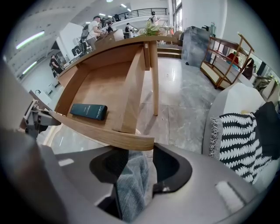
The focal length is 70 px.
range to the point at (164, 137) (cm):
39
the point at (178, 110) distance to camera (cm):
48
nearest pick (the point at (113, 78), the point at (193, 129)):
point at (113, 78)
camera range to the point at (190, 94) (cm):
56
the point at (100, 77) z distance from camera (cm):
24
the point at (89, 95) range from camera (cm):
21
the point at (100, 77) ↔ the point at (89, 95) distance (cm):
10
